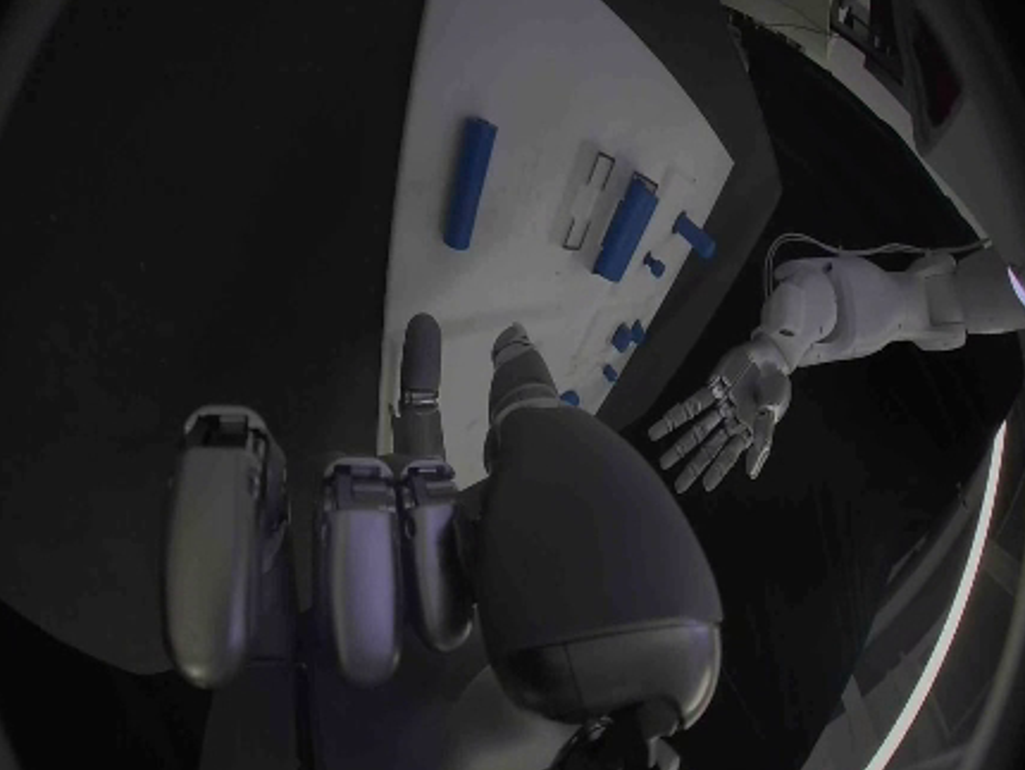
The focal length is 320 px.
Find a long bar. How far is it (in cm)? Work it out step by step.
Location: (473, 182)
Opposite edges: (452, 246), (481, 120)
Size in pixels = √((481 - 452)² + (246 - 120)²) = 129 px
True size ≈ 4.9 cm
Distance from the camera = focal length × true size / size in pixels = 320 × 4.9 / 129 = 12.2 cm
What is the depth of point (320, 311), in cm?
14.3
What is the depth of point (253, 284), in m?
0.114
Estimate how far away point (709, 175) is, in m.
0.245
